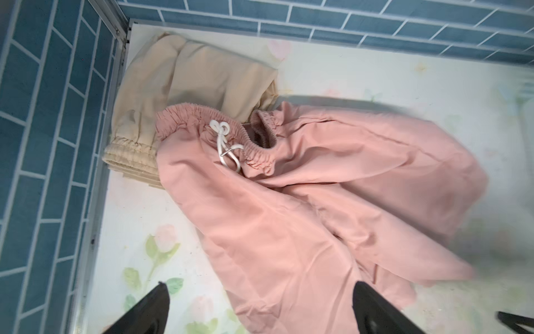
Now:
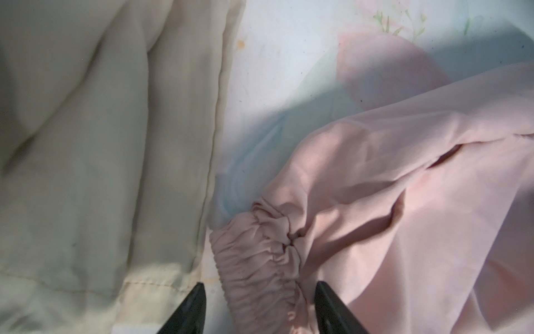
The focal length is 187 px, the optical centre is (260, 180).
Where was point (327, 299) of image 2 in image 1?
on the gripper
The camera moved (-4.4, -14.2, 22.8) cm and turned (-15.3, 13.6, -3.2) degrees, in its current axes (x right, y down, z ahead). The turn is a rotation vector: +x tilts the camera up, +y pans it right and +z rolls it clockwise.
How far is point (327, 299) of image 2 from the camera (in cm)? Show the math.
In image 1: it moves with the camera, so can't triangulate
Estimated depth ≈ 7.8 cm
